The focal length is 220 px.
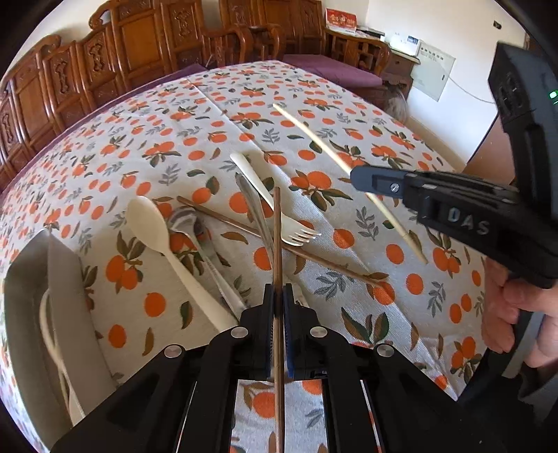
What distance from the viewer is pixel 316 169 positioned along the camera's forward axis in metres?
0.231

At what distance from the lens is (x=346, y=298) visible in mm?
159

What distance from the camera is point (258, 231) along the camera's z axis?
18.5 cm

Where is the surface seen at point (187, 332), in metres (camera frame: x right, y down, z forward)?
(-0.068, 0.071, 0.138)

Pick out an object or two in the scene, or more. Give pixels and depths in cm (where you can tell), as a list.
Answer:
- grey tray (66, 279)
- brown chopstick (277, 237): 16.0 cm
- white spoon (164, 240): 17.2 cm

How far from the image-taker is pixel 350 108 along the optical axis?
333mm

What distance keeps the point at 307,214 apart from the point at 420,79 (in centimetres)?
175.1

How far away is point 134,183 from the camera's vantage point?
21.1cm

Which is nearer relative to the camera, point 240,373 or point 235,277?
point 240,373

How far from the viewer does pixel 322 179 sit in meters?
0.223

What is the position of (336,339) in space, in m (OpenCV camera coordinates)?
(0.023, 0.040, 0.075)

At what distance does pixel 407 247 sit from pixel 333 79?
0.859 metres

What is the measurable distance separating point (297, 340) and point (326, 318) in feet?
0.270

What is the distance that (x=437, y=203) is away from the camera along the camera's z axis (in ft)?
0.253

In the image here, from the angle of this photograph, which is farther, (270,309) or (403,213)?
(403,213)

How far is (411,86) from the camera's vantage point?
3.667 feet

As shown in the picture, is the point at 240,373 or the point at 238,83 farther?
the point at 238,83

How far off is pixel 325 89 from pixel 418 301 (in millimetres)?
439
